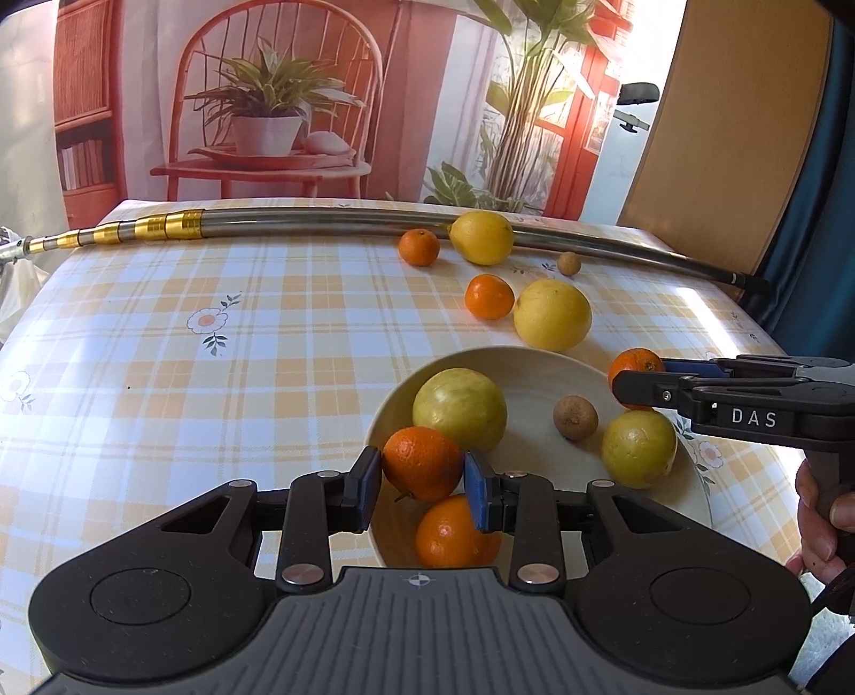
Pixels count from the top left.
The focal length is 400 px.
Input: For horizontal centring in the photo, must the small brown fruit near <574, 416> travel left or right?
Output: left
Input: Is the orange near <422, 462> less broad than 6.3 centimetres? Return a boolean.
Output: true
Input: Versus the small brown fruit near <574, 416>, is the orange near <422, 462> closer or farther in camera depth?
Output: closer
Input: Seen in the photo, is the orange near <422, 462> positioned left or right of the small brown fruit near <574, 416>?
Output: left
Input: Tell me the move, in the camera's own directions (left/right, up/down, forward/back), that brings the small brown fruit near <574, 416> to where the plate near <533, 379> is. Use centimeters. Use signs: + is right and up and forward.
Output: (-1.8, +2.0, +3.1)
